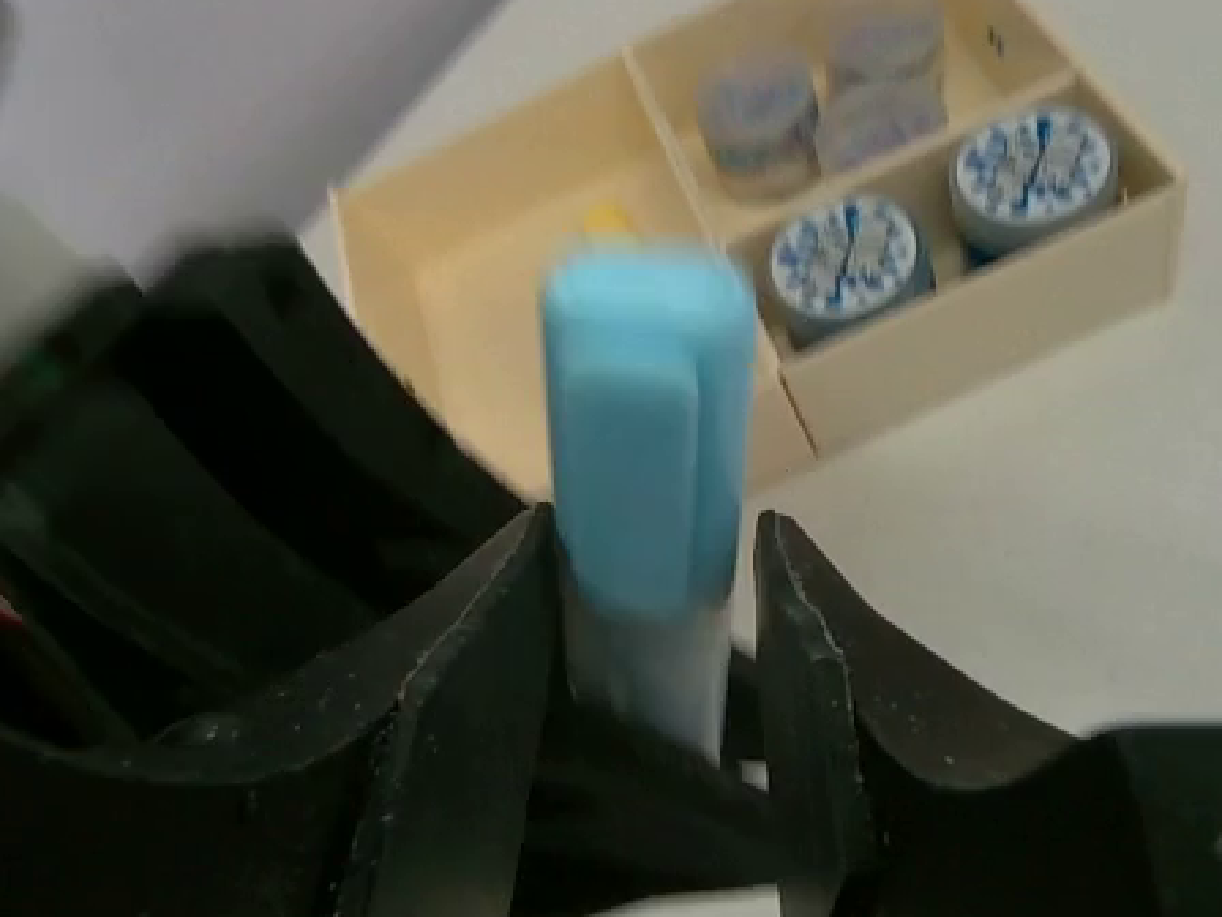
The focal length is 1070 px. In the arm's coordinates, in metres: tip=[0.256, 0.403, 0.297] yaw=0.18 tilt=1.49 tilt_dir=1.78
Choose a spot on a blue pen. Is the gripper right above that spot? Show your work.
Blue pen: pixel (647, 331)
Going straight down, the gripper lands at: (654, 541)
Gap right in the image ≈ 0.015 m
Gap up in the image ≈ 0.001 m
Image right, in the arm's axes = (cos(yaw), sin(yaw)) = (cos(0.18), sin(0.18)) = (0.984, 0.179)
Image up, in the arm's axes = (-sin(yaw), cos(yaw)) = (-0.179, 0.984)
Move = gap right · image right + gap up · image up = 0.015 · (0.984, 0.179) + 0.001 · (-0.179, 0.984) = (0.015, 0.004) m
Target = tip + move = (0.256, 0.403) + (0.015, 0.004) = (0.271, 0.407) m
Distance to move = √(0.015² + 0.004²) = 0.016 m
Lined up (within 0.02 m)? 0.016 < 0.02, so yes
